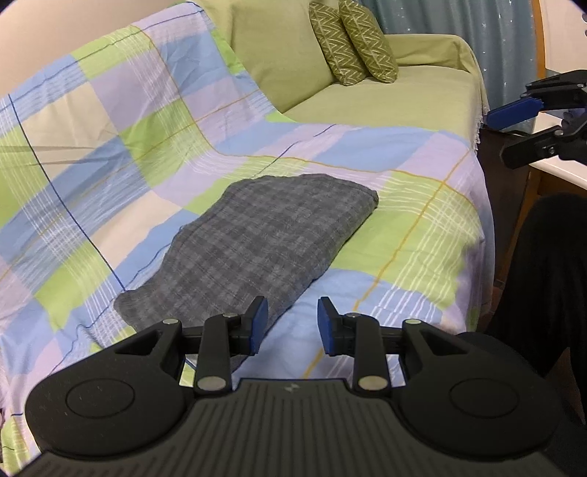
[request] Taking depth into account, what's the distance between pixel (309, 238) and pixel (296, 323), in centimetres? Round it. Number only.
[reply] 8
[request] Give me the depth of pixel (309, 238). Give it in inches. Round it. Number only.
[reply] 11
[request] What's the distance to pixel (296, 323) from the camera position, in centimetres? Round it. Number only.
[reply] 23
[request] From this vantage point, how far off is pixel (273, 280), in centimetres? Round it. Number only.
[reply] 25
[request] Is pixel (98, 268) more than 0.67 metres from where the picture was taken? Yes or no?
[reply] no
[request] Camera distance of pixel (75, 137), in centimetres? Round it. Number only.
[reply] 36
